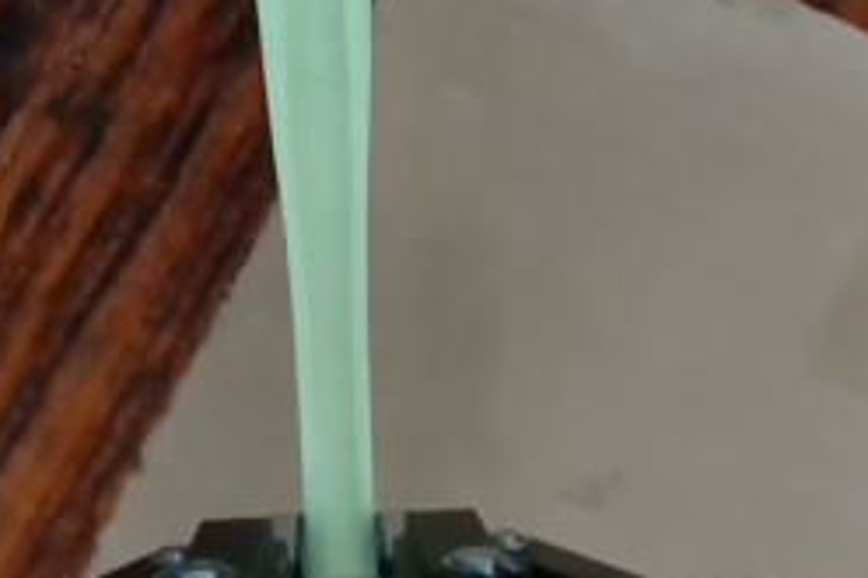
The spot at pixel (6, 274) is 0 centimetres above the table.
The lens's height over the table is 31 centimetres.
